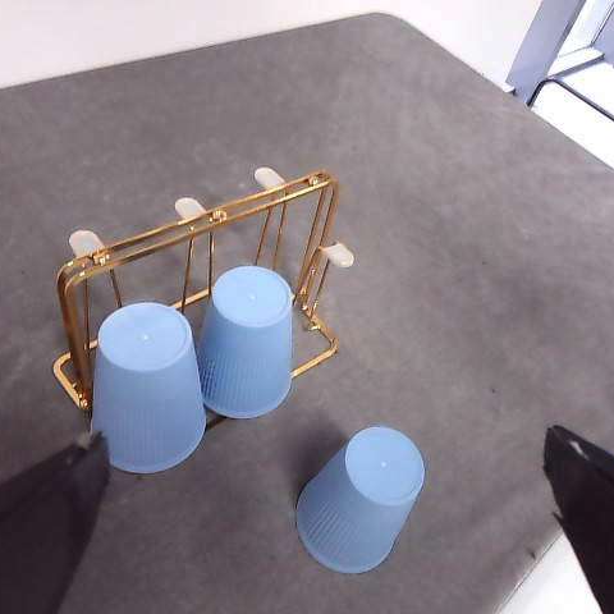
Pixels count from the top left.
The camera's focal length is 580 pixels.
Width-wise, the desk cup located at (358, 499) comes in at 8 cm.
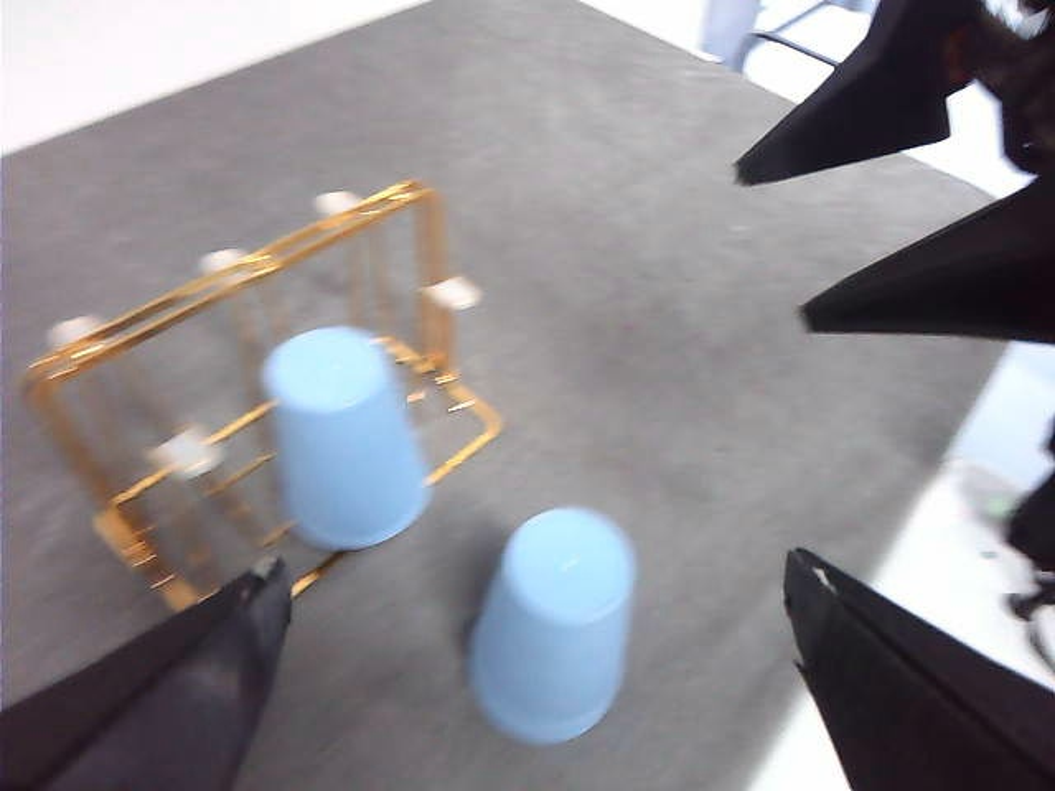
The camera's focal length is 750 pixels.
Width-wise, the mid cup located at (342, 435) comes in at 7 cm.
